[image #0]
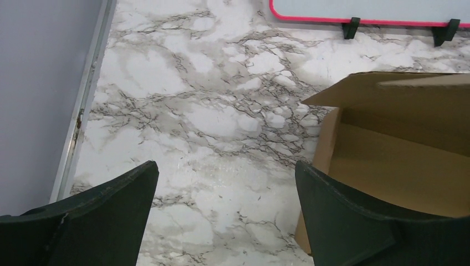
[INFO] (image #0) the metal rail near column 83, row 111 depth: 37.9 cm
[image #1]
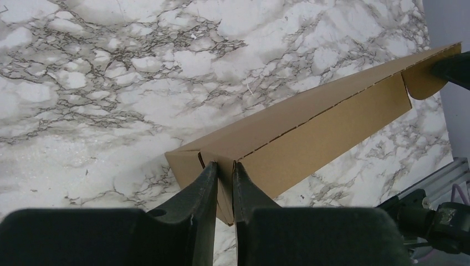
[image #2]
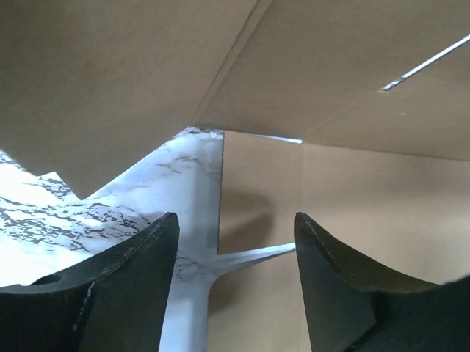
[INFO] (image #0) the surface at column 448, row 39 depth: 37.2 cm
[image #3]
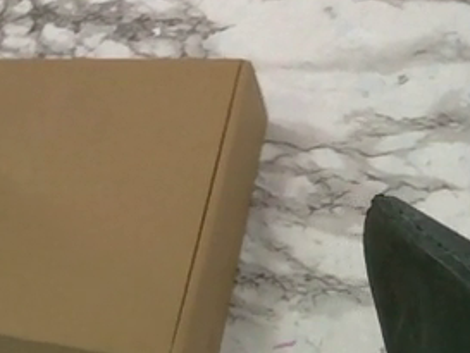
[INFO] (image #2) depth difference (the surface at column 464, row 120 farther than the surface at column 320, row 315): 5.3 cm
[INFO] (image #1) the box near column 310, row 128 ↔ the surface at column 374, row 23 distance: 48.2 cm
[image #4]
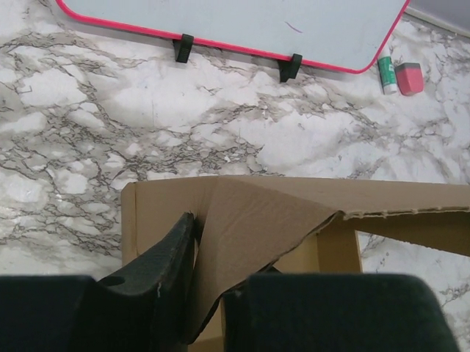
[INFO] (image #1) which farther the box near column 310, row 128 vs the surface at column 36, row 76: The surface at column 36, row 76
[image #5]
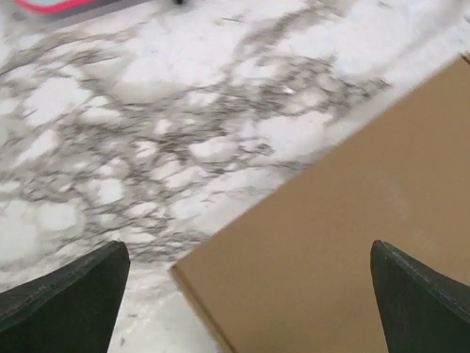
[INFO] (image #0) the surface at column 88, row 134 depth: 36.3 cm
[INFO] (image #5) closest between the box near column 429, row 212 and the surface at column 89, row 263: The surface at column 89, row 263
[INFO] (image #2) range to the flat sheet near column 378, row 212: 19.5 cm
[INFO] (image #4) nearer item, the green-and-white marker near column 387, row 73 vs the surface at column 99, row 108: The surface at column 99, row 108
